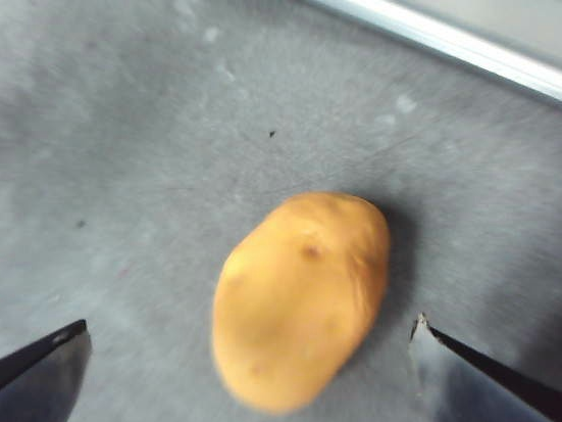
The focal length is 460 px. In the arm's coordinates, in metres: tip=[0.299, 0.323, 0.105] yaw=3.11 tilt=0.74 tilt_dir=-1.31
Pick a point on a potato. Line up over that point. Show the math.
Potato: pixel (302, 296)
Spot straight below the gripper: (276, 347)
Offset right in the picture ≈ 0.010 m
Offset up in the picture ≈ 0.017 m
Picture right, in the arm's axes = (cos(yaw), sin(yaw)) = (cos(3.11), sin(3.11)) = (-1.000, 0.032)
Picture up, in the arm's axes = (-sin(yaw), cos(yaw)) = (-0.032, -1.000)
Move = offset right * picture right + offset up * picture up = 0.010 * (-1.000, 0.032) + 0.017 * (-0.032, -1.000) = (-0.011, -0.017) m
Goal = tip + move = (0.299, 0.323) + (-0.011, -0.017) = (0.288, 0.306) m
Length of the move = sqrt((-0.011)^2 + (-0.017)^2) = 0.02025 m
Lined up to begin with (within 0.02 m)? 0.02025 >= 0.02, so no
